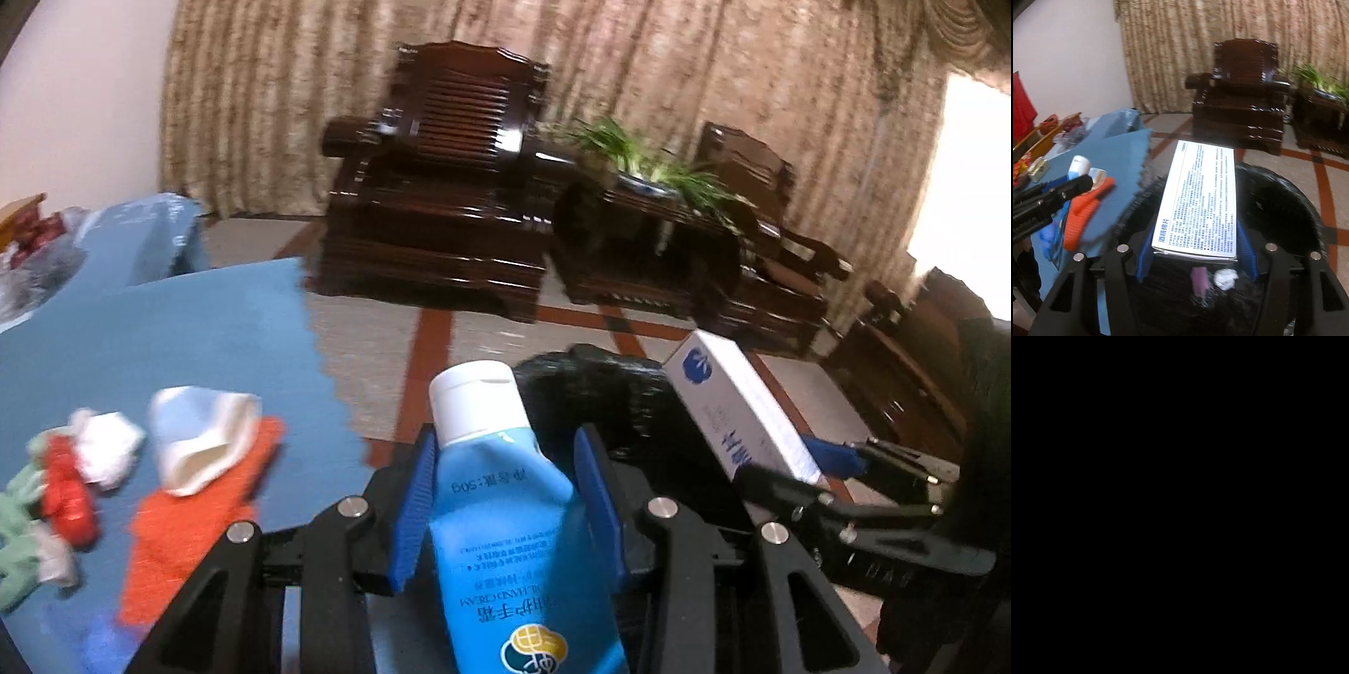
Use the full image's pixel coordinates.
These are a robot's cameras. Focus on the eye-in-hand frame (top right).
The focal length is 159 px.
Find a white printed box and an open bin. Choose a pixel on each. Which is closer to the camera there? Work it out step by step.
White printed box: pixel (1200, 203), depth ≈ 11.0 cm
Open bin: pixel (1286, 207), depth ≈ 24.8 cm
Comparison: 11.0 < 24.8
Answer: white printed box
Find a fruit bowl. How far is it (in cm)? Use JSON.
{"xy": [1069, 128], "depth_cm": 64.1}
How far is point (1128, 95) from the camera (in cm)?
227.5
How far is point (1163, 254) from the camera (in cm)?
9.1
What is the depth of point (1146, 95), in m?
2.27
